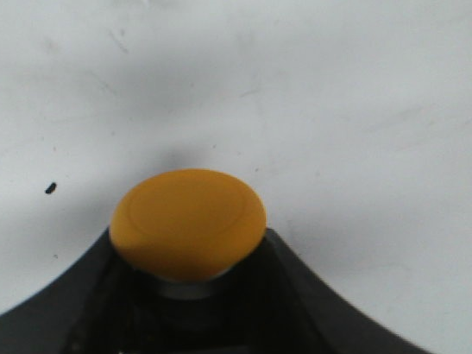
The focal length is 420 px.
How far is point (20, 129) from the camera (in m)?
0.179
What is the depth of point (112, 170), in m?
0.185
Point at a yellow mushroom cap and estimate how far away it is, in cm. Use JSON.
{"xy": [188, 222], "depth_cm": 10.4}
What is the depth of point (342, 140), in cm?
19.4
